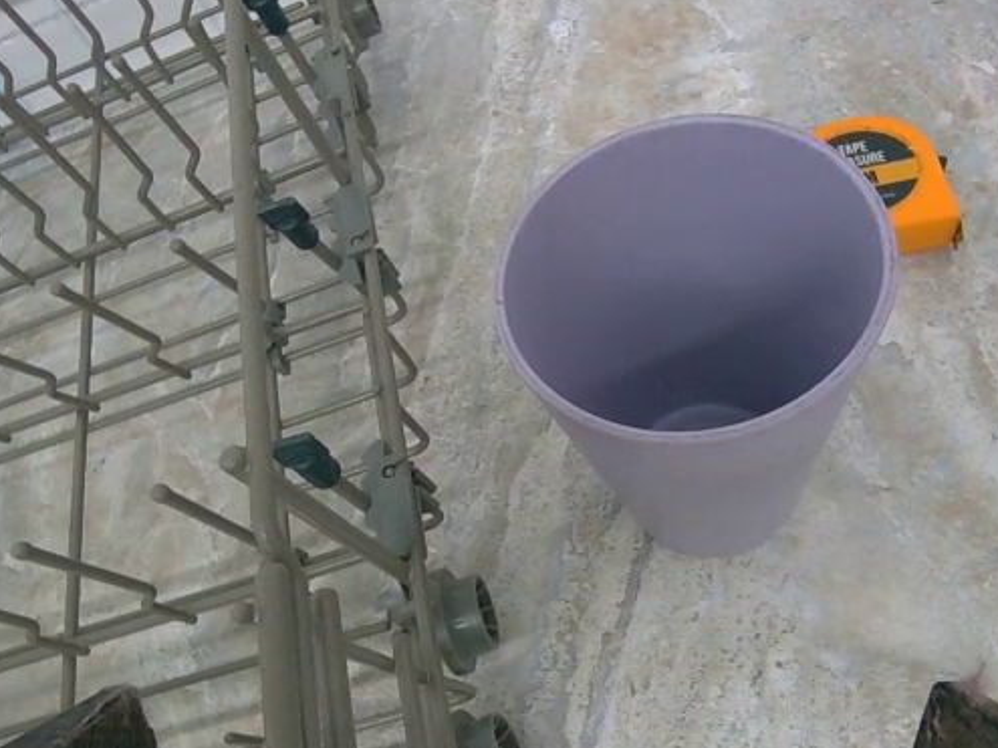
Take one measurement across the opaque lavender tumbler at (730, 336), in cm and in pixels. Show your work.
Real size ≈ 8.5 cm
Edges: (514, 229), (847, 394)
Size in pixels = √((847 - 514)² + (394 - 229)²) = 372 px
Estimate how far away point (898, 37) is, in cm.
34.7
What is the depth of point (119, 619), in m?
0.297
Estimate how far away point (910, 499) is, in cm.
26.4
